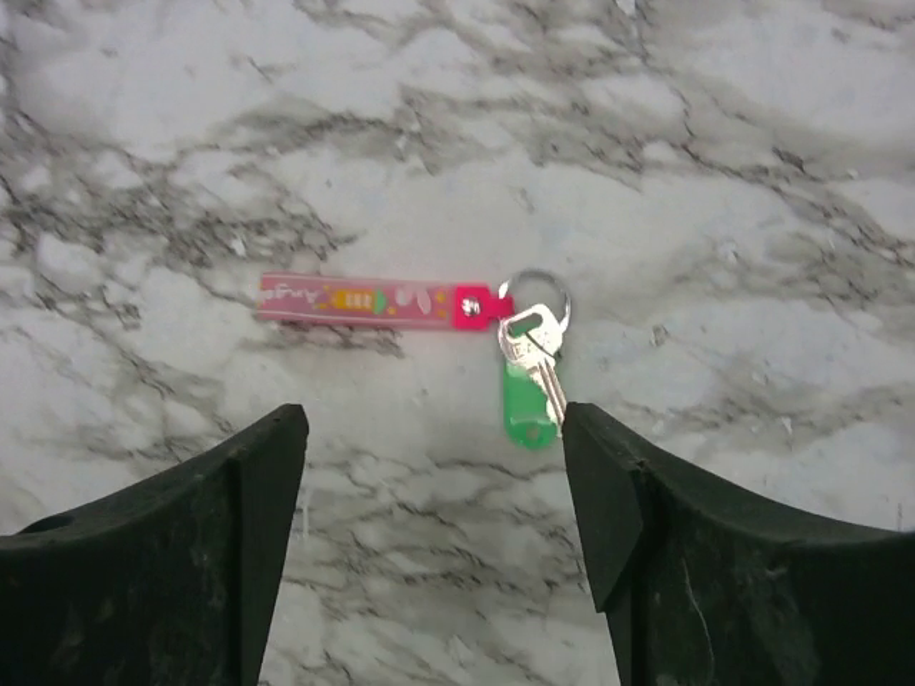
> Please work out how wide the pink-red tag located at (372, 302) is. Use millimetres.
19 millimetres
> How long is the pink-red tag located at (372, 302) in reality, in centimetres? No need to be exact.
11 centimetres
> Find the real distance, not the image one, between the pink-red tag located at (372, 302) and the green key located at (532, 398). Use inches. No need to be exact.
3 inches
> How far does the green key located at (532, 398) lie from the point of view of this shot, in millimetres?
225 millimetres
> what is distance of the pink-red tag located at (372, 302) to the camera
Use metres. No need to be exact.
0.24 metres
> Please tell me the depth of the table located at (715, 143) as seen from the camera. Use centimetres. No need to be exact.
24 centimetres
